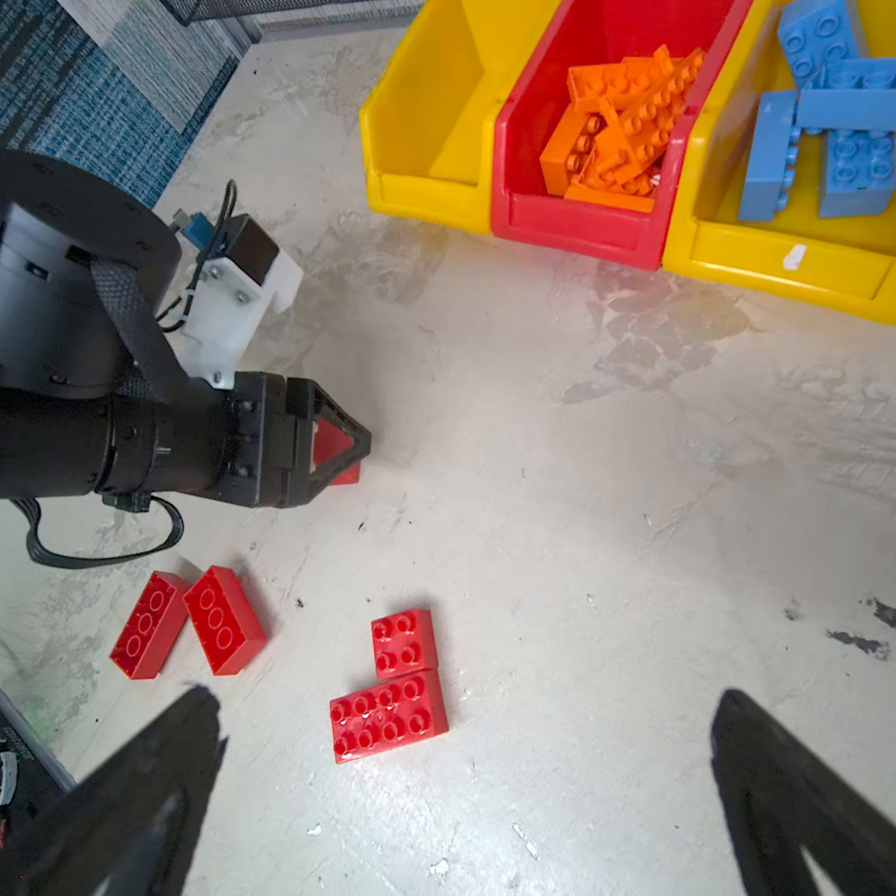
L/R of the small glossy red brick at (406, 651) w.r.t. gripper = left
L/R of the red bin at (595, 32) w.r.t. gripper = right
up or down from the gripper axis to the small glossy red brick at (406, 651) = down
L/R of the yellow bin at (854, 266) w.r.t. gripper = right
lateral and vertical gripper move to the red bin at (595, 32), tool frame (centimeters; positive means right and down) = [9.8, -16.9]
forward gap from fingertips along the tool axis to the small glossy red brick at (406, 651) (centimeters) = 14.6
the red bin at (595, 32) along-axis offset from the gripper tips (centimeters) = 38.0
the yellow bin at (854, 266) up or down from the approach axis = up
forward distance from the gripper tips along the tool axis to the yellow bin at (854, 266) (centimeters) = 19.3
